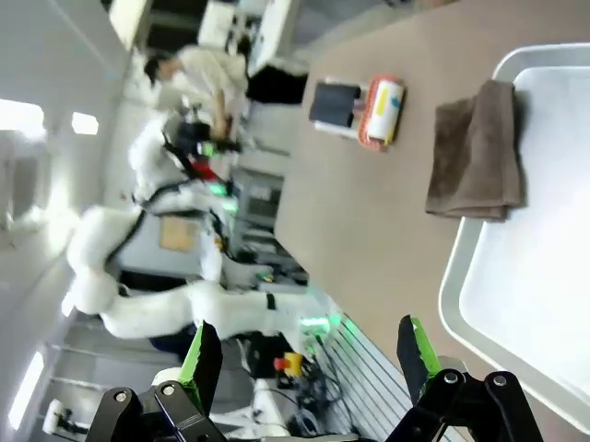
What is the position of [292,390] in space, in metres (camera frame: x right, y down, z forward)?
(0.016, 0.518, 1.008)

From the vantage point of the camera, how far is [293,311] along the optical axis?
96.2cm

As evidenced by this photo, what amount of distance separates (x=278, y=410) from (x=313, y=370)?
0.629 feet

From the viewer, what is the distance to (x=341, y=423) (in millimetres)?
768

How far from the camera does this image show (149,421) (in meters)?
0.079

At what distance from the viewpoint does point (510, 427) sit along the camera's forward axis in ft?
0.212

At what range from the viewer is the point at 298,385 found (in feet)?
3.156

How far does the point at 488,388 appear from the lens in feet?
0.261

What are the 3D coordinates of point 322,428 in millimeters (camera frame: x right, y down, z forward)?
(97, 553, 828)

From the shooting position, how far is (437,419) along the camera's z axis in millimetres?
75

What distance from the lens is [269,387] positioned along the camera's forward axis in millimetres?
1043

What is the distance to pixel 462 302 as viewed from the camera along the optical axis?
38.8 centimetres

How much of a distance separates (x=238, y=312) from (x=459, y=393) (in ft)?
2.851

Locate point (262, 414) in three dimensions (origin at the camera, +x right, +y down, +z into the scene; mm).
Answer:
(-82, 596, 978)
